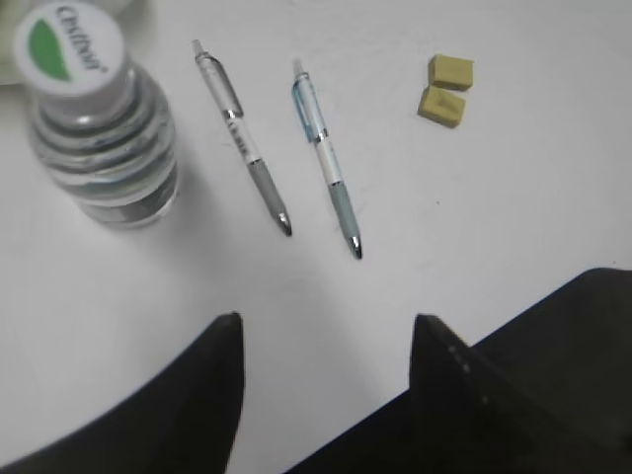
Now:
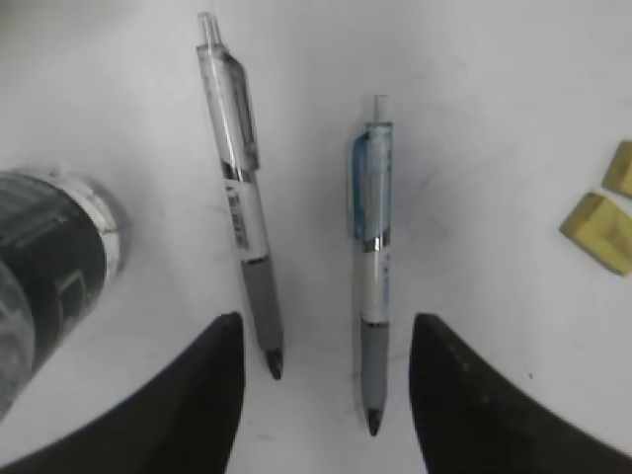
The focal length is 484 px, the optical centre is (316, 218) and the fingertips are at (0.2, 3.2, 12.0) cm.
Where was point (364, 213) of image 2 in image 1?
[309, 124]
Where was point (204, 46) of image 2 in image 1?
[199, 55]
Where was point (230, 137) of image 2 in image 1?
[223, 95]
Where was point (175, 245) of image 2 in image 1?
[206, 169]
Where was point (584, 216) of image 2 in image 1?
[424, 98]
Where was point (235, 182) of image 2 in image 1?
[233, 119]
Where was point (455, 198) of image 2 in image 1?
[354, 108]
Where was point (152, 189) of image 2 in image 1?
[186, 138]
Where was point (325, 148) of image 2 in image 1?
[277, 99]
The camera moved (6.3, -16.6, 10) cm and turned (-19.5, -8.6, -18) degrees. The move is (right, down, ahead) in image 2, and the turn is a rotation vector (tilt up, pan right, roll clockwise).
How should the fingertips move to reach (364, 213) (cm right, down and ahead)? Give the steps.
Match in image 1: (309, 124)
Lens distortion: small
With the camera's turn undone = (309, 124) rotated by (19.5, 8.6, 18) degrees = (448, -52)
Parallax in y = -52 - 213 = -265 px
Pixels from centre = -52 - 218 = -270 px
Depth = (focal length * move down - pixels from centre * move ahead) / parallax = (484 * (-16.6) - (-270) * 10) / (-265) = (-8034.4 - (-2700)) / (-265) = -5334.4 / (-265) = 20.1 cm
Right of the camera = (x - centre x) * depth / focal length = (364 - 316) * 20.1 / 484 = 2.0 cm
Down from the camera = (y - centre y) * depth / focal length = (213 - 218) * 20.1 / 484 = -0.2 cm
Offset = (right, down, depth) - fingertips = (2.0, -0.2, 20.1) - (0.2, 3.2, 12.0) = (1.8, -3.4, 8.1) cm
If I closed now, would that point be between the fingertips? no
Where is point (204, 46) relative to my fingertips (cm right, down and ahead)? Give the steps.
Match in image 1: (199, 55)
Lens distortion: small
With the camera's turn undone = (199, 55) rotated by (19.5, 8.6, 18) degrees = (352, -178)
Parallax in y = -178 - 46 = -224 px
Pixels from centre = -178 - 218 = -396 px
Depth = (focal length * move down - pixels from centre * move ahead) / parallax = (484 * (-16.6) - (-396) * 10) / (-224) = (-8034.4 - (-3960)) / (-224) = -4074.4 / (-224) = 18.2 cm
Right of the camera = (x - centre x) * depth / focal length = (204 - 316) * 18.2 / 484 = -4.2 cm
Down from the camera = (y - centre y) * depth / focal length = (46 - 218) * 18.2 / 484 = -6.5 cm
Offset = (right, down, depth) - fingertips = (-4.2, -6.5, 18.2) - (0.2, 3.2, 12.0) = (-4.4, -9.7, 6.2) cm
If I closed now, would that point be between the fingertips? no
